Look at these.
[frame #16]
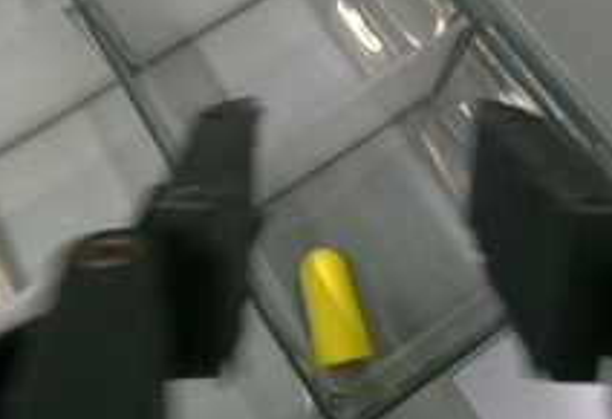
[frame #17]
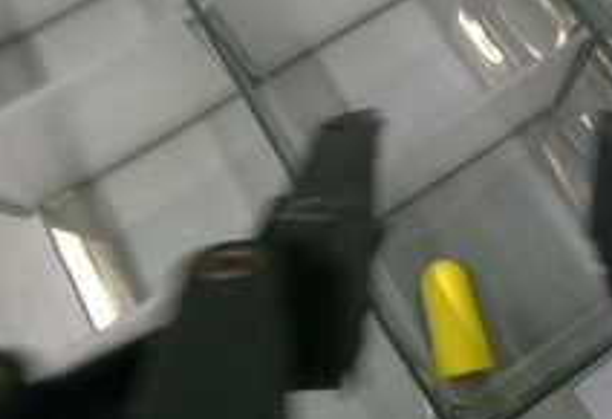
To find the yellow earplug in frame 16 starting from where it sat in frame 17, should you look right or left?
Left.

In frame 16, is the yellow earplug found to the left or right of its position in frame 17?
Left.

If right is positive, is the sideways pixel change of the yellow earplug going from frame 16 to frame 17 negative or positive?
Positive.

